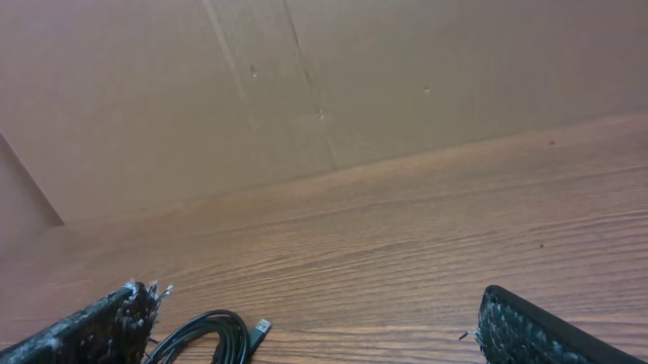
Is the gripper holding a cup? No, it isn't.
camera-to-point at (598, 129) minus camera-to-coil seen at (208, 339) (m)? 0.129 meters.
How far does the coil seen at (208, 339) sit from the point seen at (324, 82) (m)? 0.442 meters.
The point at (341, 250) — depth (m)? 0.425 meters.
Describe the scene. A coiled dark cable with a metal connector lies on a brown wood-grain surface, near the bottom of the view. Behind the surface is a plain brownish wall or panel with a few small marks. Two dark gripper fingers reach in from the lower corners.
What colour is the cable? The cable is black.
